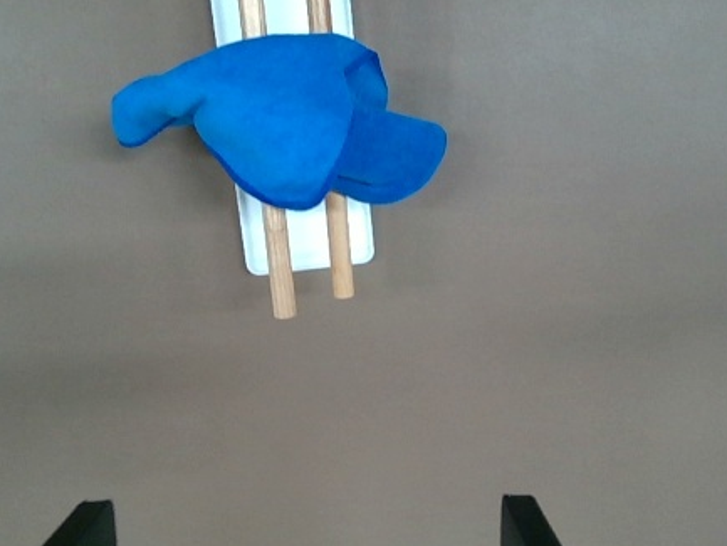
How far does the camera sit from the surface at (368, 162)?
Answer:
I'd say 16.4 inches.
is the camera less than 7 inches away from the surface at (224, 101)
Answer:
No.
Work out how far the surface at (321, 61) is from the camera's viewpoint.
Answer:
The surface at (321, 61) sits about 14.9 inches away.
Order the surface at (172, 298) and the surface at (563, 530) by distance to the camera: which is closest?
Answer:
Pretty sure it's the surface at (172, 298).
How far back from the lens is the surface at (403, 231)?
Answer:
Maybe 21.4 inches.
Find the depth of the surface at (229, 24).
Answer:
I'd estimate 19.3 inches.
